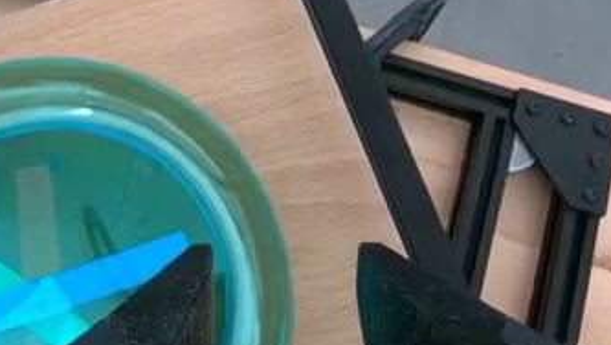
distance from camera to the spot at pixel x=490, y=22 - 134 centimeters
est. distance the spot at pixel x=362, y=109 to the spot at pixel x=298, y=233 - 5 centimeters
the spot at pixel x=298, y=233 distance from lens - 20 centimeters
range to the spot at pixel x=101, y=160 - 20 centimeters
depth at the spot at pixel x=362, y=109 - 21 centimeters
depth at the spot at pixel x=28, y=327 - 18 centimeters
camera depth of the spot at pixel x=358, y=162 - 21 centimeters
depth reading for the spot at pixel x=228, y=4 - 22 centimeters
